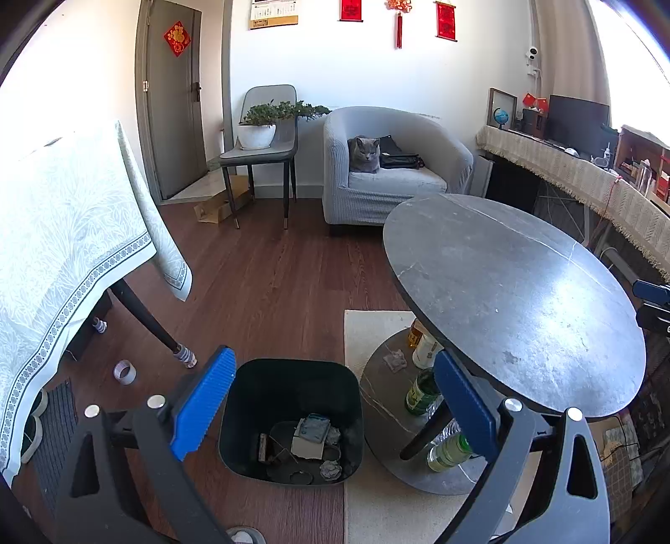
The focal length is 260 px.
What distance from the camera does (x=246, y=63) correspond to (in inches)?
46.38

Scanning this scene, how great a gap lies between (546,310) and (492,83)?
1.88 metres

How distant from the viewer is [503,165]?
127.0 centimetres

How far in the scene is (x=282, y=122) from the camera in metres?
1.32

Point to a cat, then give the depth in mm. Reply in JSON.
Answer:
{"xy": [364, 155], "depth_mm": 1012}

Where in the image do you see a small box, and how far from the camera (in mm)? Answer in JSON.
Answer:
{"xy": [312, 435], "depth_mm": 515}

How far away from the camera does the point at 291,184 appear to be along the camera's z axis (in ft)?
5.55

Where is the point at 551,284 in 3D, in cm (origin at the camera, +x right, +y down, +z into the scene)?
(28.8, 0.9, 24.7)

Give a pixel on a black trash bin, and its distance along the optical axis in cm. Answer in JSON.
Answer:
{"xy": [293, 385], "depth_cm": 48.9}

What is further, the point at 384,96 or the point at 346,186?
the point at 384,96

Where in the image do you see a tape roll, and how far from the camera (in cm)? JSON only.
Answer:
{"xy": [124, 371], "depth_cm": 61.8}

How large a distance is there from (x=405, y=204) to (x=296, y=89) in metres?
1.46

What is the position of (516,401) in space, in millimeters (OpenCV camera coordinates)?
(63, 43, 64)

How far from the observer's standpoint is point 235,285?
40.30 inches

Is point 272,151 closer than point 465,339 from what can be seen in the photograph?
No

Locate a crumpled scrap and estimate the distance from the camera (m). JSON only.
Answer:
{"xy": [396, 360], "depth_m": 0.608}

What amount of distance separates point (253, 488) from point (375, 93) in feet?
6.40

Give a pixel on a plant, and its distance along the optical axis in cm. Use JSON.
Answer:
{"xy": [264, 114], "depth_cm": 106.7}

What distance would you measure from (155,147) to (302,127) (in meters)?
1.35

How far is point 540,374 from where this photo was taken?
0.15 m

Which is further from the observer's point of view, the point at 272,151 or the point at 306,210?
the point at 306,210

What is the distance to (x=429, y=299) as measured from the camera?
0.737 feet

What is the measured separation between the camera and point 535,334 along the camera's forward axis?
184 mm
